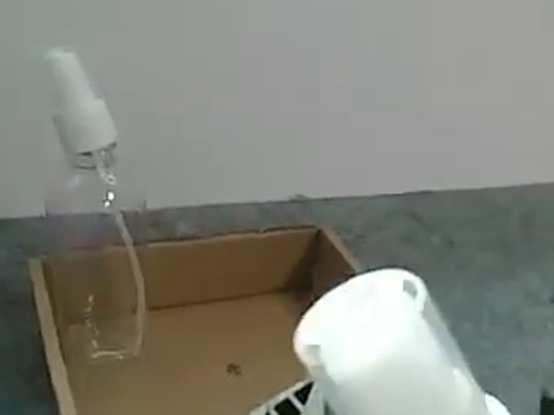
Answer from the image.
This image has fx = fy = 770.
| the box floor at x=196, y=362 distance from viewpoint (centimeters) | 36 |
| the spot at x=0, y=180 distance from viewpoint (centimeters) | 48 |
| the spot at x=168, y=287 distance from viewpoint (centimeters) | 38 |
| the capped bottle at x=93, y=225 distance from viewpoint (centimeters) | 35 |
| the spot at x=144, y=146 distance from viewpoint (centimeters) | 49 |
